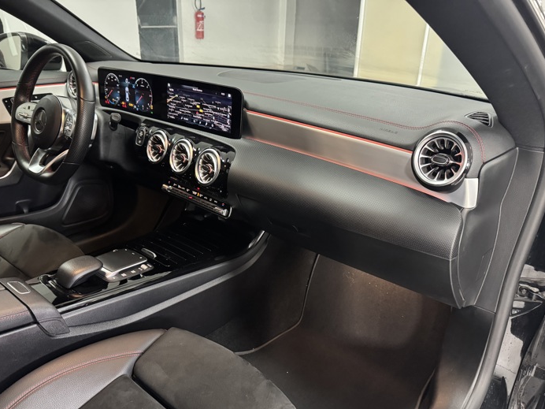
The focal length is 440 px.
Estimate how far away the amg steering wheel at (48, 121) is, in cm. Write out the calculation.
Endpoints: (52, 42), (52, 183)
True size ≈ 37.1 cm
Size in the image = 183 − 42 = 141 px
Depth = focal length × true size / size in the image = 440 × 37.1 / 141 = 115.8 cm
